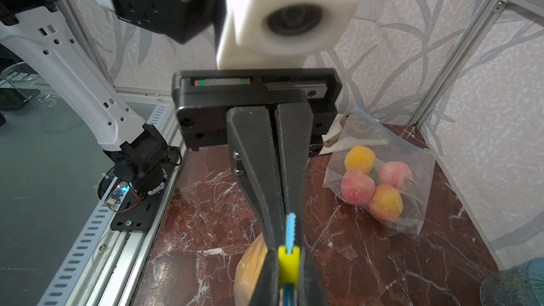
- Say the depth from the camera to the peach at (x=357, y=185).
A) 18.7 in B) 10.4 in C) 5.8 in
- A) 18.7 in
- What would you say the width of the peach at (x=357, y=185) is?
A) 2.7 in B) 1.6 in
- A) 2.7 in
